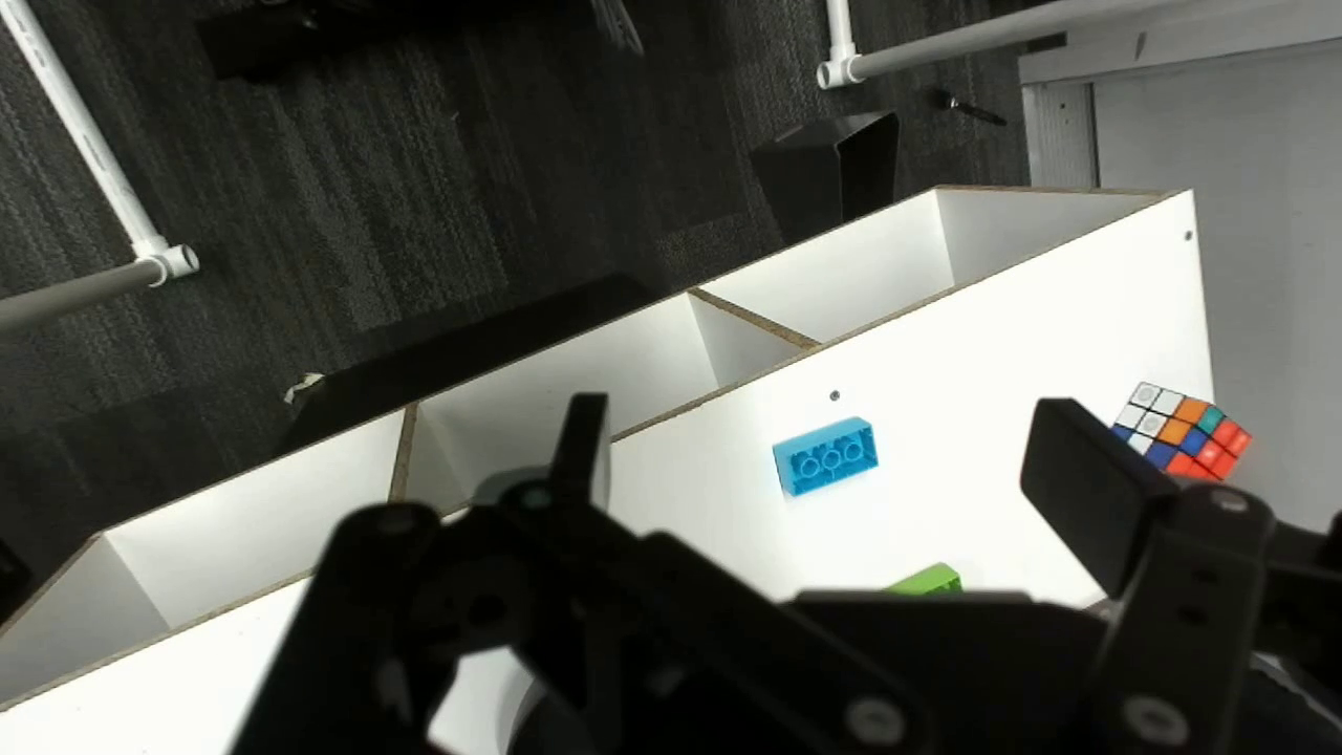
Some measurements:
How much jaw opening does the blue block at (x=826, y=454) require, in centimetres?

3.7

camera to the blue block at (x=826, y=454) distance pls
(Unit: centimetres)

51.5

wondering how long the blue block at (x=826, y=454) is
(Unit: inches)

2.8

